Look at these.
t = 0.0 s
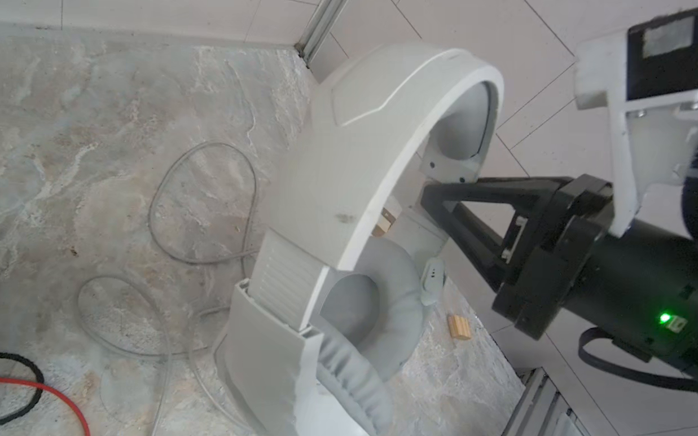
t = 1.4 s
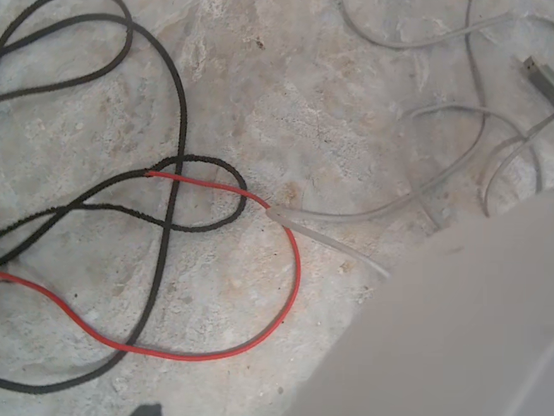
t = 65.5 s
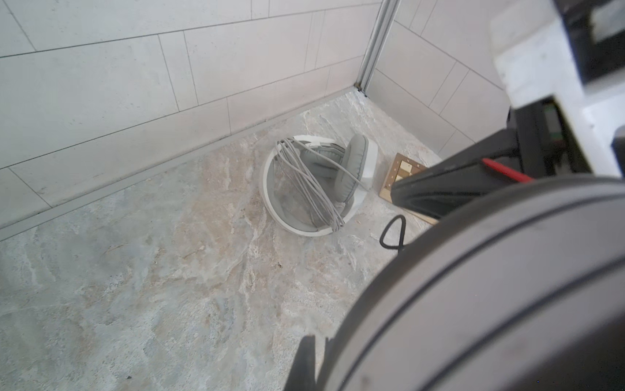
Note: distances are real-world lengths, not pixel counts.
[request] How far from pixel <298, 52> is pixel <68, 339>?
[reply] 0.60 m.
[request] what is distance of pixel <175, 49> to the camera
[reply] 0.40 m.
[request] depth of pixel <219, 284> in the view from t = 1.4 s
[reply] 0.29 m.
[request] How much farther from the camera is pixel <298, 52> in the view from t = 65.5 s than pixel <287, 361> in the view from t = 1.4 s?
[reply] 0.28 m.
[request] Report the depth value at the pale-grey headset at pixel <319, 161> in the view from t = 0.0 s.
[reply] 0.13 m.
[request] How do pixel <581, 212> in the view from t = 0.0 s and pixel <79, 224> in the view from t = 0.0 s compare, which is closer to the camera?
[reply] Pixel <581, 212> in the view from t = 0.0 s.
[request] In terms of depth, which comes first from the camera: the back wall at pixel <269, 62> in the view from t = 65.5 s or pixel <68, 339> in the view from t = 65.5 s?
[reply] Pixel <68, 339> in the view from t = 65.5 s.
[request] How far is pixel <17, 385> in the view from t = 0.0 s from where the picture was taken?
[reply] 0.25 m.
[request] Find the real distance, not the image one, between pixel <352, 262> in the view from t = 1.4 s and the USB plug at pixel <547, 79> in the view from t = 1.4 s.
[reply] 0.21 m.
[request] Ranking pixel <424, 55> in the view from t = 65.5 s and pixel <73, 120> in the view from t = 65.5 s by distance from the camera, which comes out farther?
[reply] Pixel <424, 55> in the view from t = 65.5 s.
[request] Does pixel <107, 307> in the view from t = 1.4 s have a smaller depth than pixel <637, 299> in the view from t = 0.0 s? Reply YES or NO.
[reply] NO.
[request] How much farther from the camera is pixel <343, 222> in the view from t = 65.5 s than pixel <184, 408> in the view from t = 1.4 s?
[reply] 0.15 m.
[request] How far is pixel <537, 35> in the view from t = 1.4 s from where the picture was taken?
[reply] 0.35 m.
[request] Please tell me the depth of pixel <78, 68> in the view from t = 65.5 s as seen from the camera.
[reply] 0.33 m.
